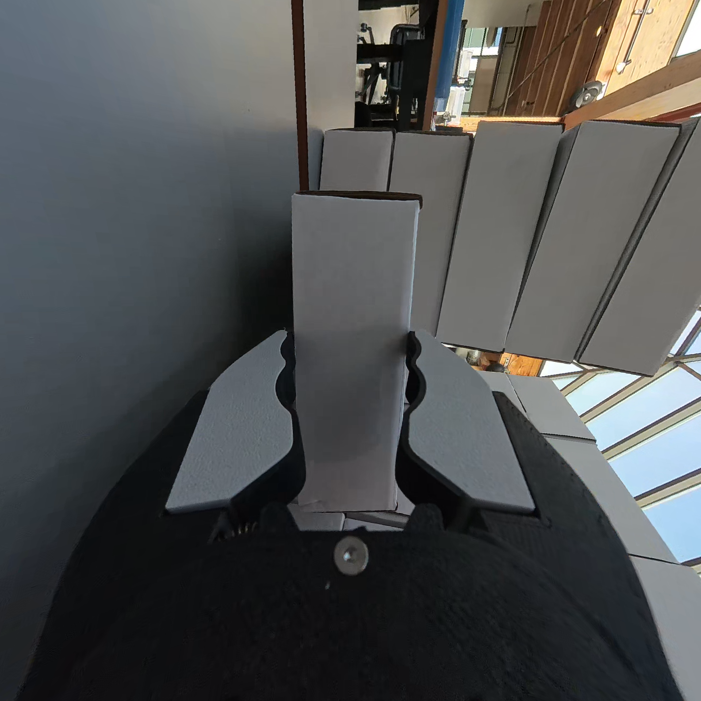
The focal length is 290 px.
Of point (578, 51) and the folded white box at (351, 322), the one farther from the camera is point (578, 51).
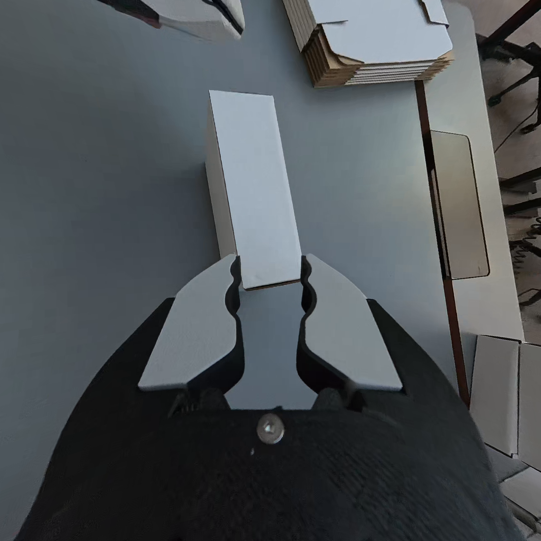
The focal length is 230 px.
Of the grey table at (102, 175) and the white cardboard box at (254, 187), the one farther from the camera is the grey table.
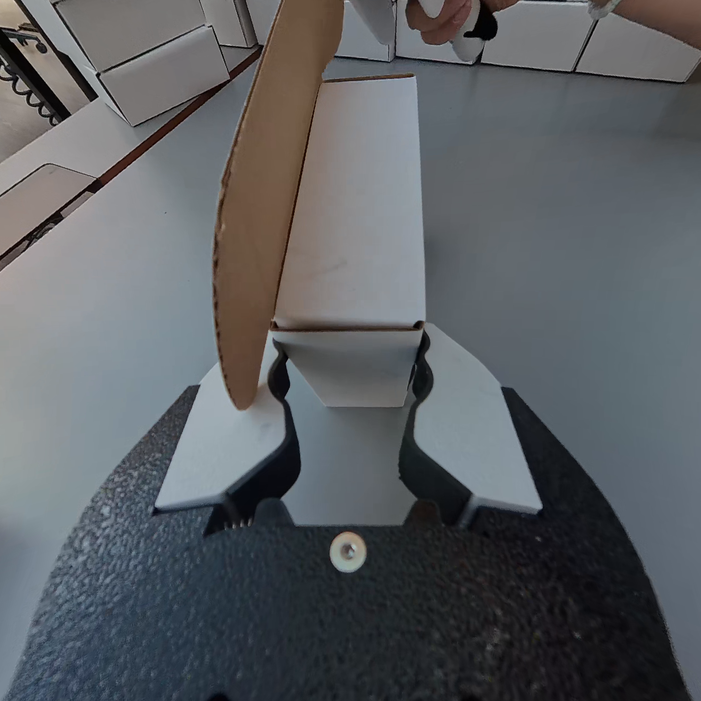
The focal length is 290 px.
Of the long white cardboard box at (360, 208) and point (0, 360), the one farther from the camera is point (0, 360).
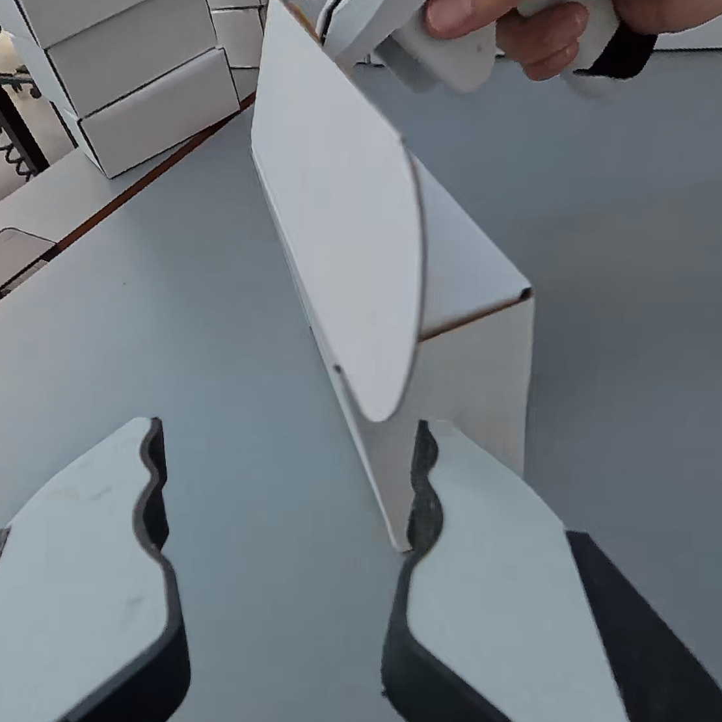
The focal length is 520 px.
Of the grey table at (677, 312) and the white cardboard box at (467, 380), the one farther from the camera is the grey table.
